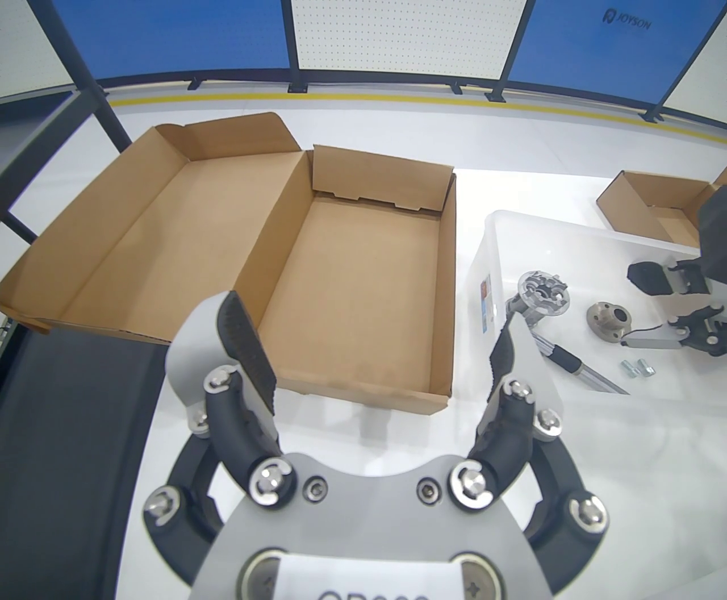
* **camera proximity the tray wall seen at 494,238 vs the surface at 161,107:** the tray wall seen at 494,238
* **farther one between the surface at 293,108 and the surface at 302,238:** the surface at 293,108
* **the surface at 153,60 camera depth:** 55.2 inches
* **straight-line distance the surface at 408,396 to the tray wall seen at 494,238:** 7.2 inches
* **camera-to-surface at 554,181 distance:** 18.9 inches
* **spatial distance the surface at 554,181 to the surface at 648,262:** 9.8 inches
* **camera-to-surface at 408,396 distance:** 8.8 inches
